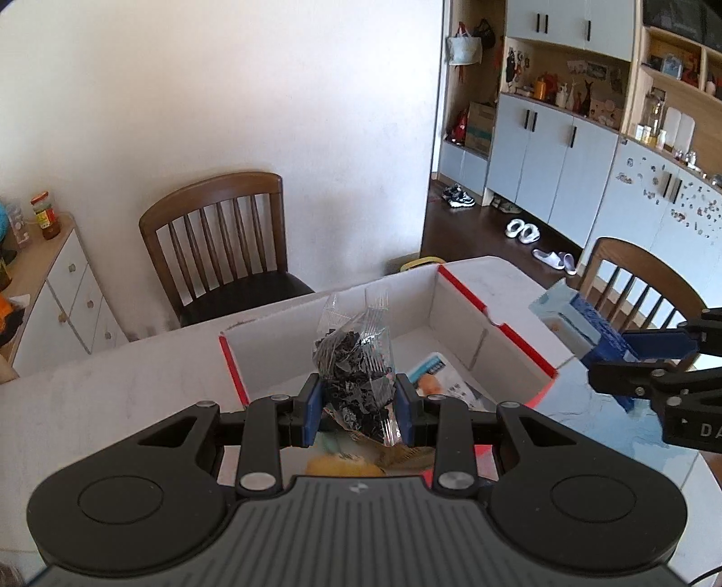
the pale printed packet at [445, 379] depth (from camera) (cm)	35.0
sensor-to-pixel [363, 87] distance (cm)	93.5
nearer item, pixel [451, 39] vs pixel [627, 190]	pixel [627, 190]
distance from camera to pixel [392, 285] (cm)	40.1
distance from camera to pixel [517, 103] (cm)	187.8
camera-to-pixel [228, 402] distance (cm)	38.0
viewer distance to pixel [551, 230] (cm)	213.8
